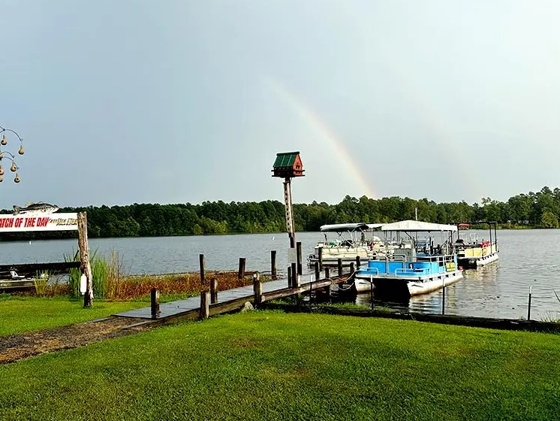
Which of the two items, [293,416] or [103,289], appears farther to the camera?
[103,289]

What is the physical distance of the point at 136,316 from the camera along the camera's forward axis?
40.4 ft

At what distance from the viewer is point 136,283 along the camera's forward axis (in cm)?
2178

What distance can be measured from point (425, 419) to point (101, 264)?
51.6ft

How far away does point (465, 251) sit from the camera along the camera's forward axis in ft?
137

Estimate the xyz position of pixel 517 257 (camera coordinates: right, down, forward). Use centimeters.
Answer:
(2394, 475, 5273)

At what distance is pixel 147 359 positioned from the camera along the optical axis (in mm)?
7591

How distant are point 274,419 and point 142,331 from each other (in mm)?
5693

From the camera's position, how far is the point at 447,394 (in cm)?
599

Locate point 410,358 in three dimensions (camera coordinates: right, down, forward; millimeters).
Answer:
(1881, 2156, 7504)

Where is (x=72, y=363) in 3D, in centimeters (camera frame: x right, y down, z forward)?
(-311, 229, 741)

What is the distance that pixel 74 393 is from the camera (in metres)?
6.03

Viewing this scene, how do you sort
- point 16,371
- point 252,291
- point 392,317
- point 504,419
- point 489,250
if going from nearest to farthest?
point 504,419, point 16,371, point 392,317, point 252,291, point 489,250

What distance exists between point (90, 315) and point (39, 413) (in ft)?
24.9

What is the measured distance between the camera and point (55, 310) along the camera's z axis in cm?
1359

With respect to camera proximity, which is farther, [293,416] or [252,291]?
[252,291]

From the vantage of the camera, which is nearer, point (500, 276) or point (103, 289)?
point (103, 289)

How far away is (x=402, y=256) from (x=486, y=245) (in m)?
23.4

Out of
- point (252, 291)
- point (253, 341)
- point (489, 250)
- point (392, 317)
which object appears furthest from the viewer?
point (489, 250)

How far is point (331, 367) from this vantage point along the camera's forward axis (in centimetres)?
709

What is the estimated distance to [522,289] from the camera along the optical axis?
95.1 feet

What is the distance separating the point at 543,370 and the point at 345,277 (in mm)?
15178

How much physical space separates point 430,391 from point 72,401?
13.7 feet
